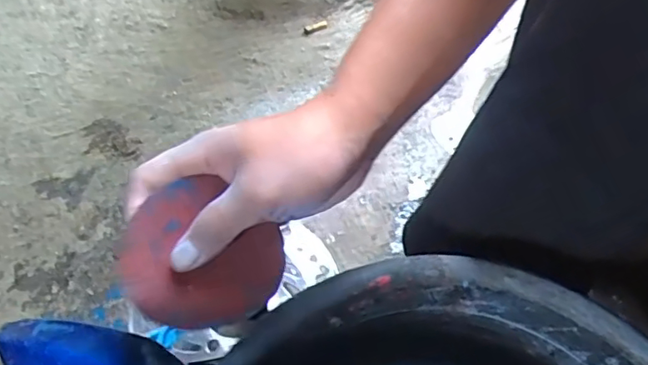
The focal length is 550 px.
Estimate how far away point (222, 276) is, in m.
0.308
